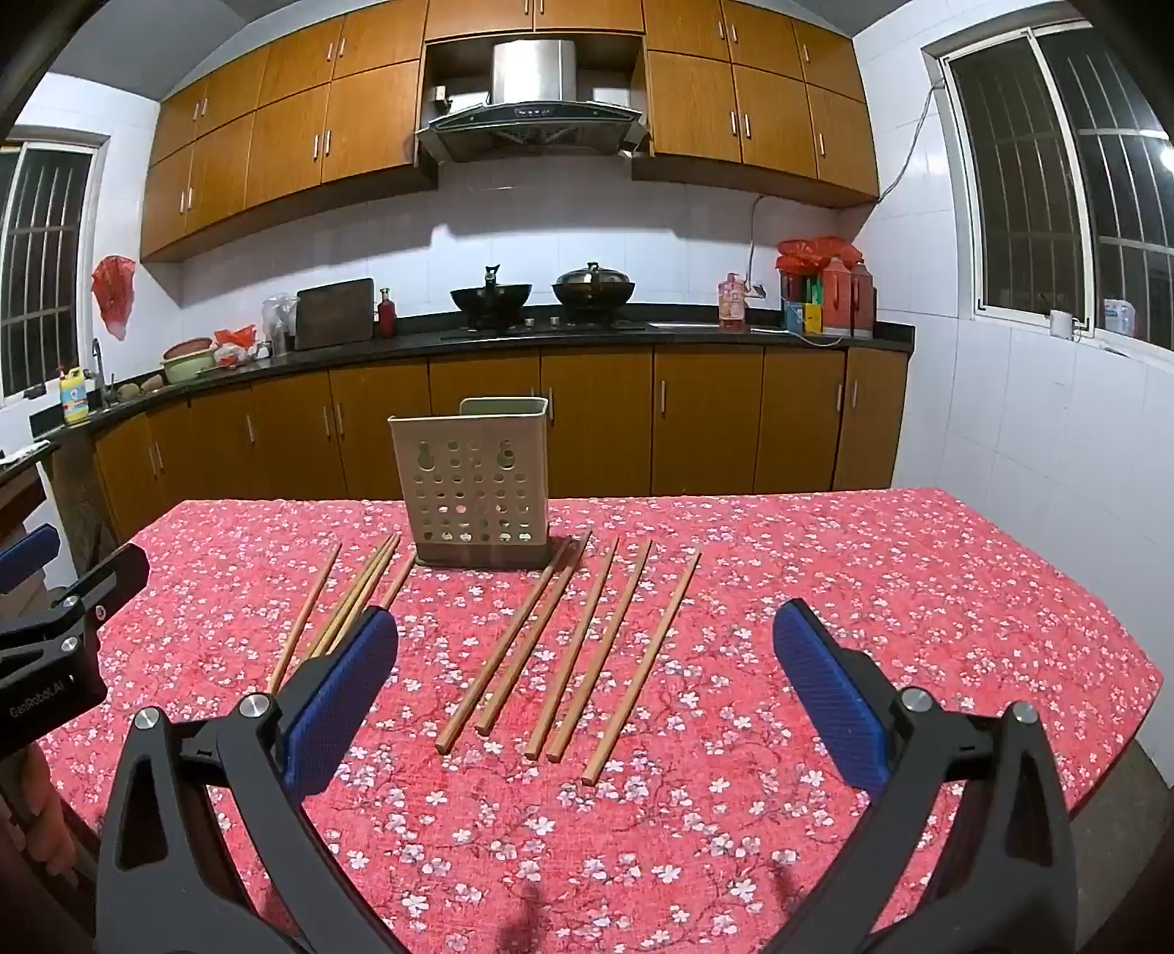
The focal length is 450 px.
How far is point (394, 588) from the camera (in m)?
0.36
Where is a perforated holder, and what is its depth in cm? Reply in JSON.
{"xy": [475, 468], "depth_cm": 37.0}
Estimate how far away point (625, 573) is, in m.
0.40
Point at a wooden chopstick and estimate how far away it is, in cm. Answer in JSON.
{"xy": [621, 713], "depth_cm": 24.4}
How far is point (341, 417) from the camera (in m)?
1.45
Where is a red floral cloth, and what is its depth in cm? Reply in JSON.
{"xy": [719, 809], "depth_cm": 17.9}
